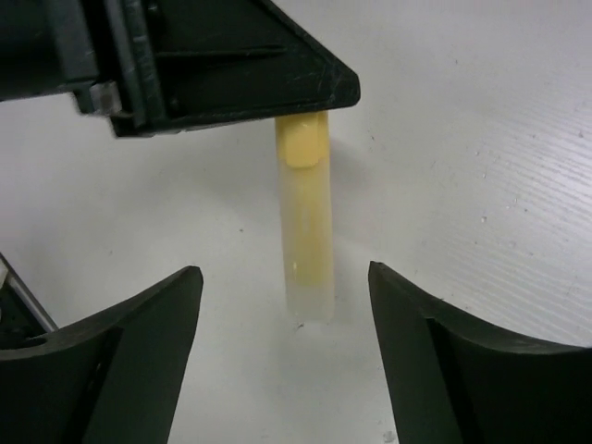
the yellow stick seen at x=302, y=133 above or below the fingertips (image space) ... above
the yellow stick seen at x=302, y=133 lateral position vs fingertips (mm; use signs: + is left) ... -8
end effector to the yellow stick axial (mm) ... 45
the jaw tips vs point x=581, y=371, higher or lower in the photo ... higher
